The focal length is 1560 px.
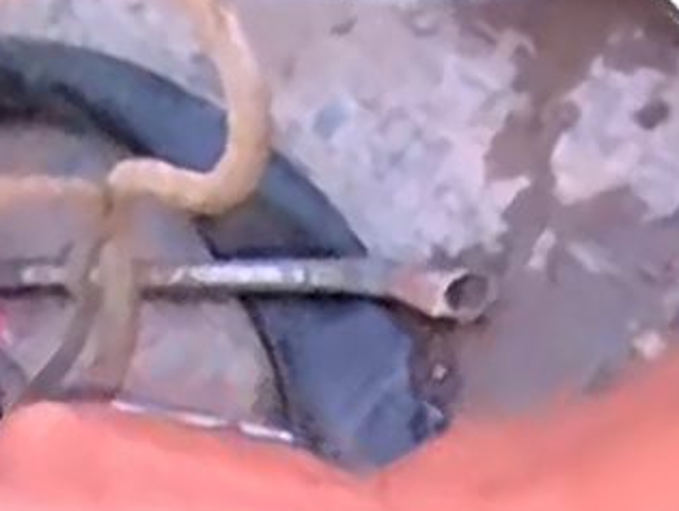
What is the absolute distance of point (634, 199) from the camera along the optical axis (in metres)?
0.569

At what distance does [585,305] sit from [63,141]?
200mm

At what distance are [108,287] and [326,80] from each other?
206 mm

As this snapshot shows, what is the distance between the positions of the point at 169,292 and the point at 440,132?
0.117 m

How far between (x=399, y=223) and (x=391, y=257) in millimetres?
15

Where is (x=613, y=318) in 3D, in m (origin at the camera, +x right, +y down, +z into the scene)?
(0.098, 0.022, 0.554)

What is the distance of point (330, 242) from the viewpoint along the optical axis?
55.4 cm

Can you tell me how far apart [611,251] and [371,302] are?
0.304ft

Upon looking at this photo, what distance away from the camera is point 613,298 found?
21.93 inches

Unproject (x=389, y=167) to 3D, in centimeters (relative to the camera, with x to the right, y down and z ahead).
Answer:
(1.8, -3.3, 58.0)

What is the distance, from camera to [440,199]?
574mm

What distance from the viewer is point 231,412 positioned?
0.549 metres

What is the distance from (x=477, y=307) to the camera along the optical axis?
55.6cm

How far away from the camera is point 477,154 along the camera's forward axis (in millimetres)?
580

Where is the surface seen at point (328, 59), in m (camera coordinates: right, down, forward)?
(-0.004, -0.075, 0.598)

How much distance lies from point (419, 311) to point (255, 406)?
6.5cm

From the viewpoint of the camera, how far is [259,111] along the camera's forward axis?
347 mm

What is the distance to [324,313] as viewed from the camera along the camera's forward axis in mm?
539
